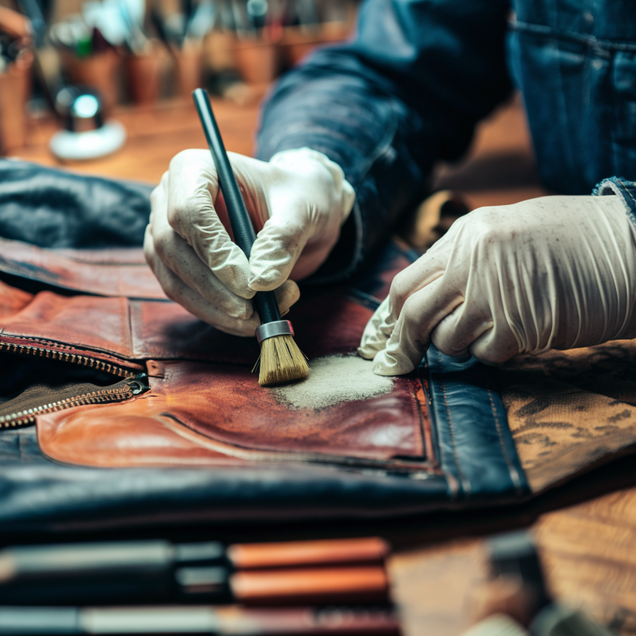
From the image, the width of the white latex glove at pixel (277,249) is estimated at 92mm.
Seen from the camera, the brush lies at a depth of 457mm.
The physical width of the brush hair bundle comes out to 24mm.
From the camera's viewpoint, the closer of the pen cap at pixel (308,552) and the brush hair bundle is the pen cap.
